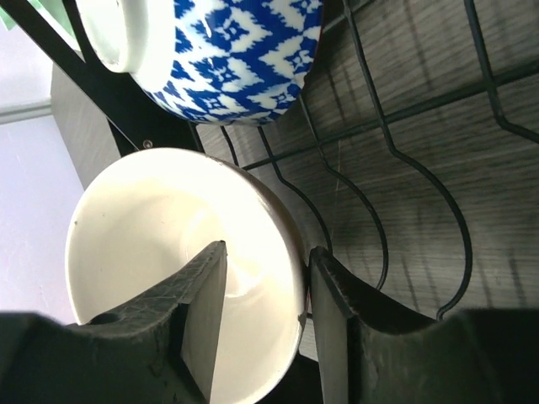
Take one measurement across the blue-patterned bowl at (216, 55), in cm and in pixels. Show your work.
True size: about 8.2 cm
Opposite edges: (104, 62), (312, 62)
Apparent size = 312 - 104 = 208 px
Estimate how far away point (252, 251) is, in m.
0.174
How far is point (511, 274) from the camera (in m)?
0.130
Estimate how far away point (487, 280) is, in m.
0.138
